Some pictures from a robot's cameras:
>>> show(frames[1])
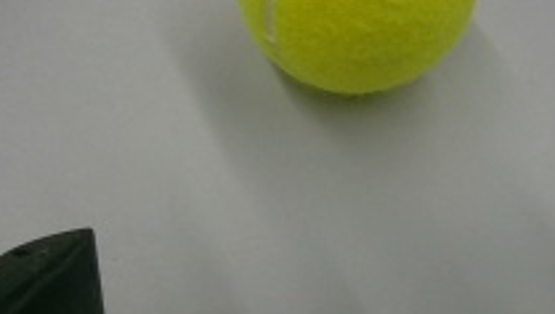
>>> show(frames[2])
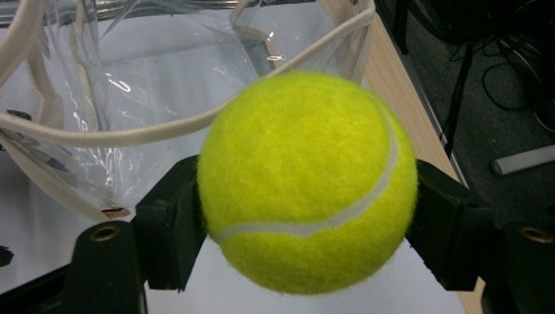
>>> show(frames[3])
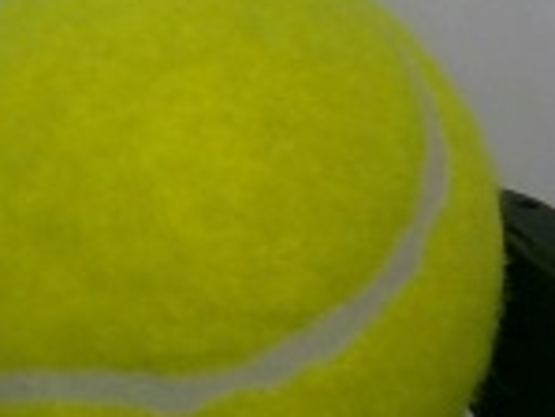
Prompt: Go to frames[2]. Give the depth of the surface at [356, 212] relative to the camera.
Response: The surface at [356, 212] has a depth from the camera of 0.065 metres.

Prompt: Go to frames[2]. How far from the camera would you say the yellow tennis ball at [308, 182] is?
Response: Along the camera's viewing axis, the yellow tennis ball at [308, 182] is 0.065 metres out.

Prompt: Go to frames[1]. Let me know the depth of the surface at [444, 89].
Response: The distance between the lens and the surface at [444, 89] is 0.183 metres.

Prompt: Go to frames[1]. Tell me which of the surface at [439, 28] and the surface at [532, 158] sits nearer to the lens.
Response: When the surface at [439, 28] and the surface at [532, 158] are compared by distance to the camera, the closer is the surface at [439, 28].

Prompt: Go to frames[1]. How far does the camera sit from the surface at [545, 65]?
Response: The camera's distance to the surface at [545, 65] comes out to 0.189 metres.

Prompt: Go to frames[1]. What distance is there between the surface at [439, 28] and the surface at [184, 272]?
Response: In the real scene, the surface at [439, 28] and the surface at [184, 272] are separated by 0.089 metres, point to point.

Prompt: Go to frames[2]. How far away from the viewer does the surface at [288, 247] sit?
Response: Seen from the camera, the surface at [288, 247] lies at a depth of 0.065 metres.

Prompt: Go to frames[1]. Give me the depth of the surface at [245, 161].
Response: The range from the camera to the surface at [245, 161] is 0.169 metres.

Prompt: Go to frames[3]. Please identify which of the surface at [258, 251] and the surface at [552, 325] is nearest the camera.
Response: For the surface at [258, 251] versus the surface at [552, 325], closer to the camera is the surface at [258, 251].

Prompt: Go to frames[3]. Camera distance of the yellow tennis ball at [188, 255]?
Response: Relative to the camera, the yellow tennis ball at [188, 255] sits at a depth of 0.062 metres.

